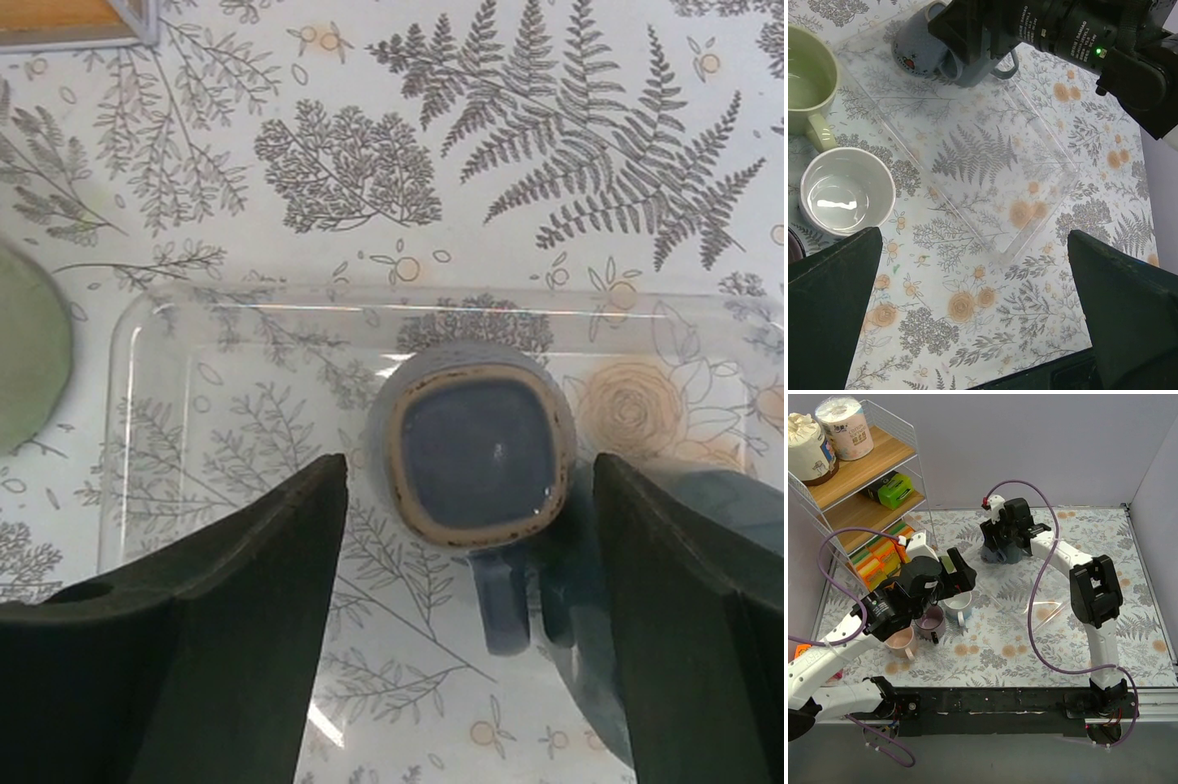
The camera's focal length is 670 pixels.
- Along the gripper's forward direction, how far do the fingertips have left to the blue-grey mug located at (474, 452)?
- 0.6 cm
